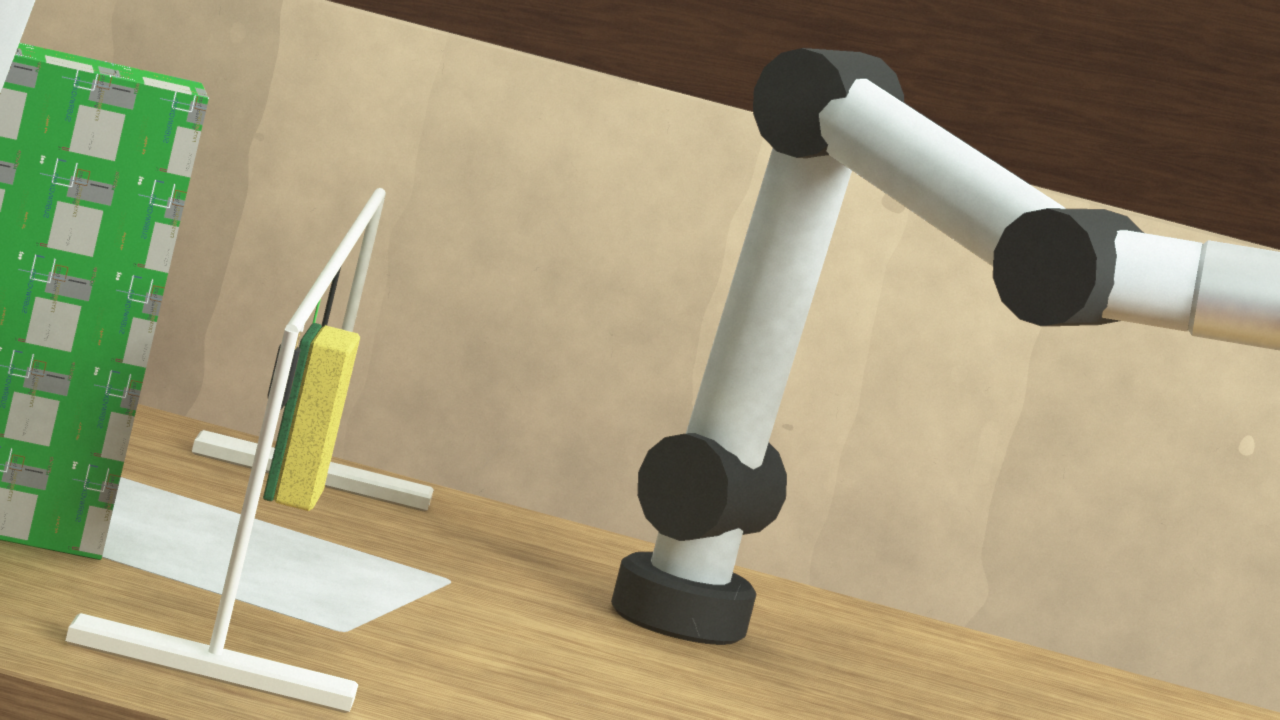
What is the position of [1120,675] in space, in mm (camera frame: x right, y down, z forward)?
(320, 210, 3263)

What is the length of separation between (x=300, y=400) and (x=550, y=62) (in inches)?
30.35

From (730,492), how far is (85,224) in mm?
453

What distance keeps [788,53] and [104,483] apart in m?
0.498

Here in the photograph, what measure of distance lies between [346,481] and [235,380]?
0.366 metres

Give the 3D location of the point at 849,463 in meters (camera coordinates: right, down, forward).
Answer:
(0.151, 0.074, 3.523)

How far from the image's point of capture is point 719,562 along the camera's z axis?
120.54 inches

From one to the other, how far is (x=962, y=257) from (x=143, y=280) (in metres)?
0.826

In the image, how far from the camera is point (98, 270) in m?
2.843

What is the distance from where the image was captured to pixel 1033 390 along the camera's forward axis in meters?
3.498

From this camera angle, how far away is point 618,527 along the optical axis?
11.651 ft

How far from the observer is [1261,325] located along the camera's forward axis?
276.5cm

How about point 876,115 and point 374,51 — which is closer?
point 876,115

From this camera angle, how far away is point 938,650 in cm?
320.1

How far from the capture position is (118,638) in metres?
2.676

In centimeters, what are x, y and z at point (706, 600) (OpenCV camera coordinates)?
(4.1, 15.0, 304.4)

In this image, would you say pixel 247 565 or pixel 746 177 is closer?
pixel 247 565

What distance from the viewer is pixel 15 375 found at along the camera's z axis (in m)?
2.848

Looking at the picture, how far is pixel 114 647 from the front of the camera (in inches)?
105.36

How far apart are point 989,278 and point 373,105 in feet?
1.511
